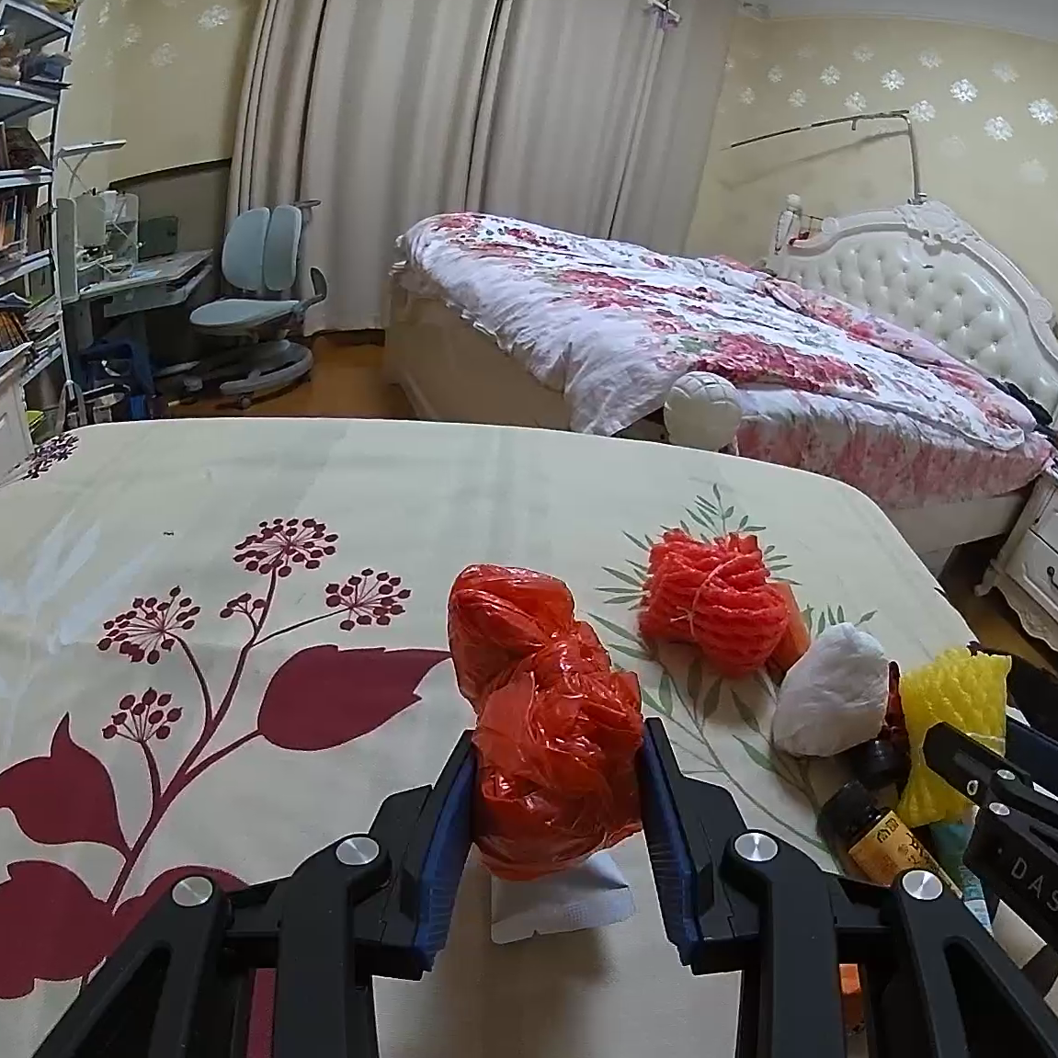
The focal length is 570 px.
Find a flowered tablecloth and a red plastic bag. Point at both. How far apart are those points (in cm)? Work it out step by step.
Flowered tablecloth: pixel (184, 502), depth ≈ 29.0 cm
Red plastic bag: pixel (542, 722), depth ≈ 10.1 cm
Gap across the image ≈ 24.2 cm
Depth gap = 29.0 - 10.1 = 18.9 cm
Distance = √(gap across the image² + depth gap²) = √(24.2² + 18.9²) = 30.7 cm
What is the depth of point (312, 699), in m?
0.204
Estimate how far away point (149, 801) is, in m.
0.154
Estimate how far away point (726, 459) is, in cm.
44.2
